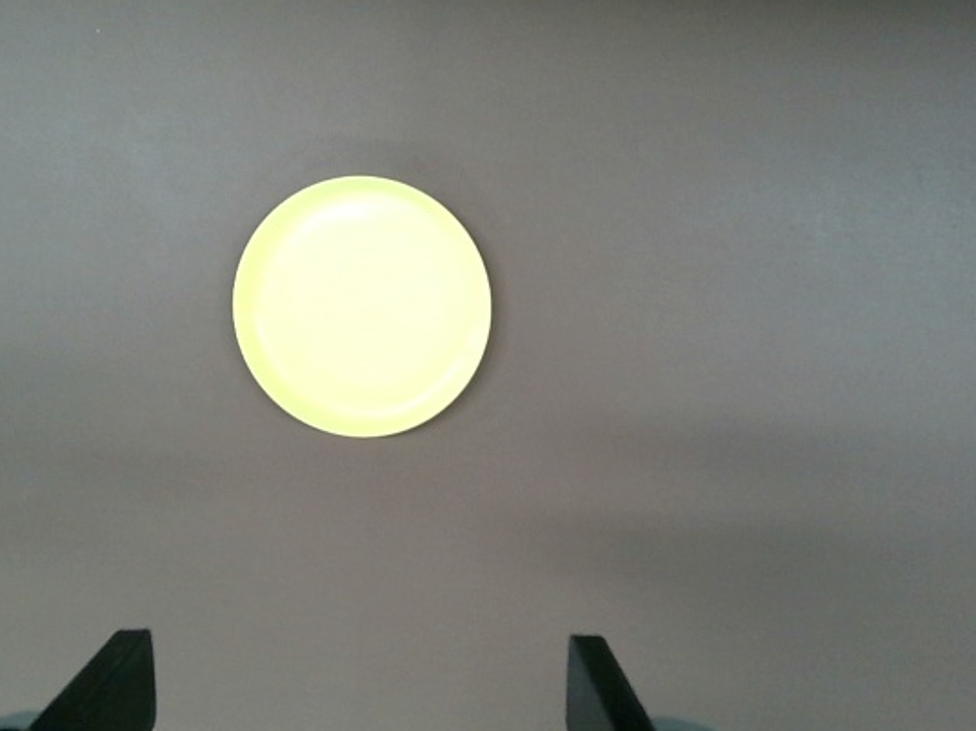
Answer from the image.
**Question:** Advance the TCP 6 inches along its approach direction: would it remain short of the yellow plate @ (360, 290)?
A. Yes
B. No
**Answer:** A

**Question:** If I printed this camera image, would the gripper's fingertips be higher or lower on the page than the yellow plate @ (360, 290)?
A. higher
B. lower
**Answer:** B

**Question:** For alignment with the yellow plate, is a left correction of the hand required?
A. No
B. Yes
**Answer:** B

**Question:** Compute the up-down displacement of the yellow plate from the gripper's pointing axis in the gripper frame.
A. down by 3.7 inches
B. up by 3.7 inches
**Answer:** B

